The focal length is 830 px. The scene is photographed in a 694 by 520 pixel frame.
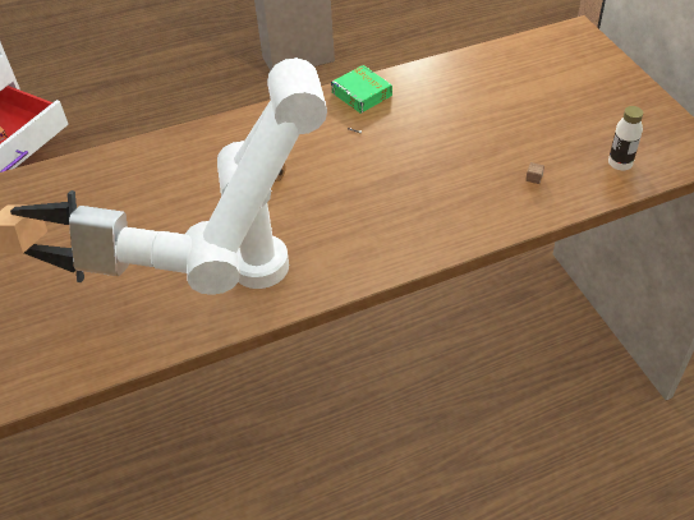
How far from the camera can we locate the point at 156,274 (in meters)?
1.290

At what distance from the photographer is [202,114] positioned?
2.798 m

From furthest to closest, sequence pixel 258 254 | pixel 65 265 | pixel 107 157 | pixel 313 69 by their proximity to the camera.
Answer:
1. pixel 107 157
2. pixel 258 254
3. pixel 65 265
4. pixel 313 69

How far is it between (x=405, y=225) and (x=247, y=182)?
0.355 meters

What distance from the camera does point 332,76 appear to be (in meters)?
2.911

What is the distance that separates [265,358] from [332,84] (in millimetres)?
845

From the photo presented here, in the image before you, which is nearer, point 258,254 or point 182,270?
point 182,270

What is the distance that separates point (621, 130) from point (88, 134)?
6.273 ft

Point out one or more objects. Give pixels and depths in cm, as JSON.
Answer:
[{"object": "block", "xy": [12, 231], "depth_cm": 110.4}, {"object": "bottle", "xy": [626, 139], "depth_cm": 134.7}, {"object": "box", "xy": [362, 88], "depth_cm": 152.8}]

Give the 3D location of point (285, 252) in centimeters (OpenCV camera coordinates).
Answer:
(-9.1, -1.2, 126.2)

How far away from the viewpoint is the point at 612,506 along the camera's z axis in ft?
5.995

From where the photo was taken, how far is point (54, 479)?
6.397 feet

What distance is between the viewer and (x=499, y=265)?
2307mm

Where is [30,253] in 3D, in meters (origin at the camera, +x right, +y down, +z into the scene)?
(-0.421, -0.009, 1.146)

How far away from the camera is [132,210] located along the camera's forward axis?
1383 mm

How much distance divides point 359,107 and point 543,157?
0.344 m

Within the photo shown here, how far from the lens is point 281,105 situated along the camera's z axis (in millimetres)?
1022

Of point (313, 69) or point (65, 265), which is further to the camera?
point (65, 265)
